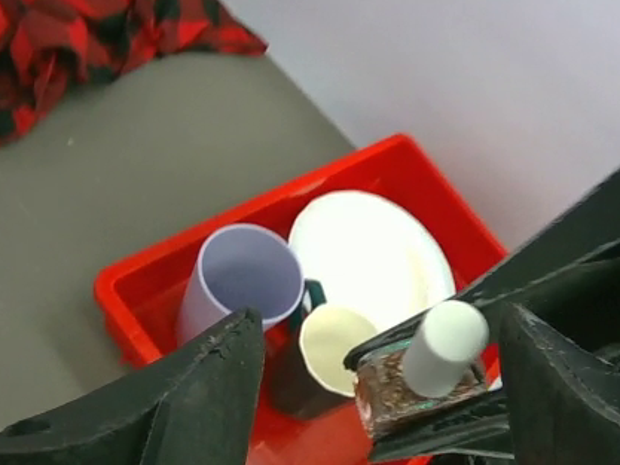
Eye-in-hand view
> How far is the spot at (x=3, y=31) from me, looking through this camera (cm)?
The depth is 56.4 cm.
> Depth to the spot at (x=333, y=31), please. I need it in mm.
The depth is 783 mm.
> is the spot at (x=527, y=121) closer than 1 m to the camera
Yes.
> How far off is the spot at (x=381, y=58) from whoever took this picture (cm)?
Looks like 75.6 cm.
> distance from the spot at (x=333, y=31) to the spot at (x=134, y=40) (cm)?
I get 25.6 cm.
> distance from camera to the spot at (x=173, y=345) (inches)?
It's 21.4 in away.
